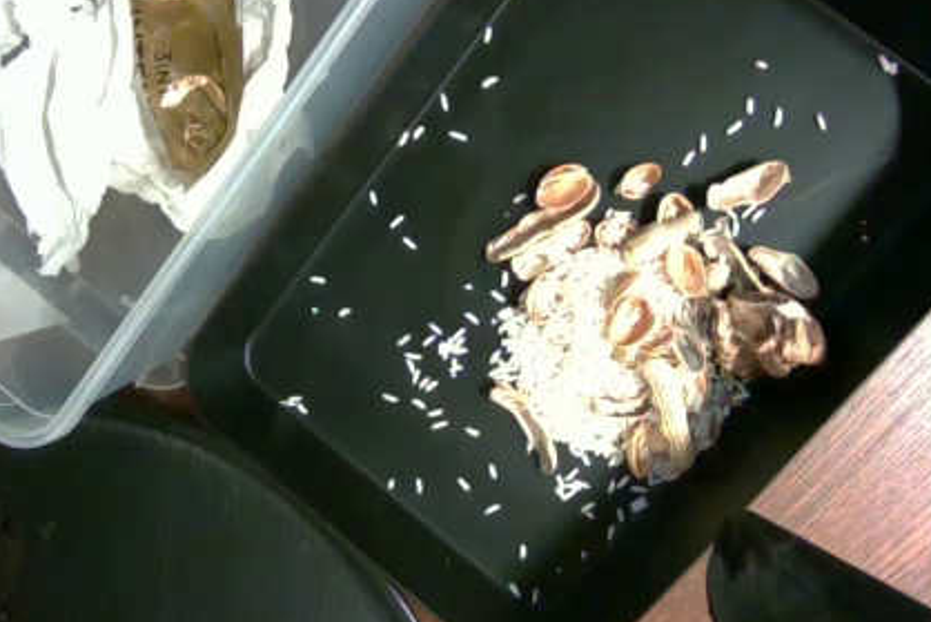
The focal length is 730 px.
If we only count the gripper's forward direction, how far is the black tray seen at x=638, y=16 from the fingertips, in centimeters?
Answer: 21.6 centimetres.
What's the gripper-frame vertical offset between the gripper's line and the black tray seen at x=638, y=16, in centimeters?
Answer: 4.8 centimetres up.
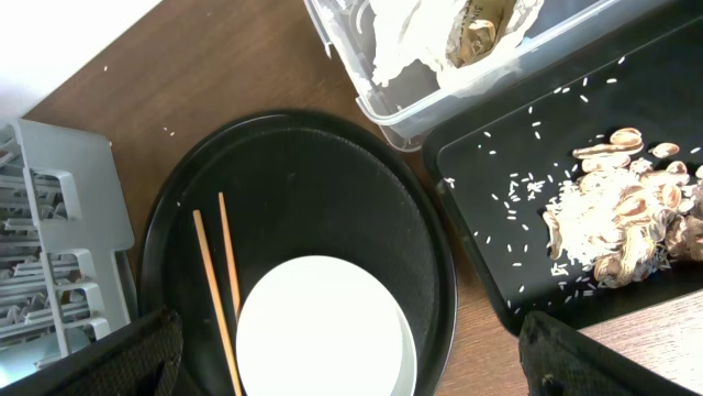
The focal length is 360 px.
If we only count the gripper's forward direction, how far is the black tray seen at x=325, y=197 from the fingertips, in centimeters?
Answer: 26.4 centimetres.
